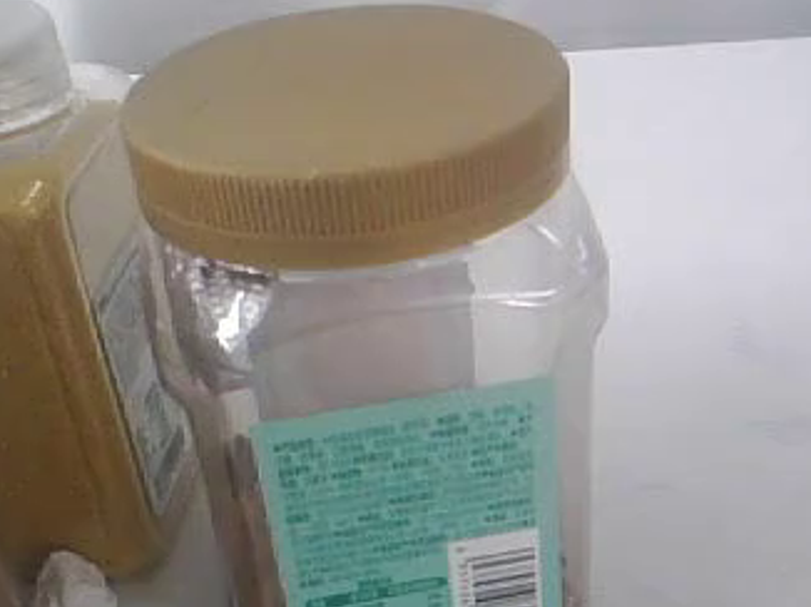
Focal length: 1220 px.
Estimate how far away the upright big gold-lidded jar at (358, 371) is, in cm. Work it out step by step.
Real size ≈ 8.4 cm
Opposite edges: (221, 399), (604, 323)
Apparent size = √((604 − 221)² + (399 − 323)²) = 390 px
Distance = focal length × real size / apparent size = 1220 × 8.4 / 390 = 26.3 cm
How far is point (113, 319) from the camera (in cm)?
33.2
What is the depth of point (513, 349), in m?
0.250
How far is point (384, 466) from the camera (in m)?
0.261
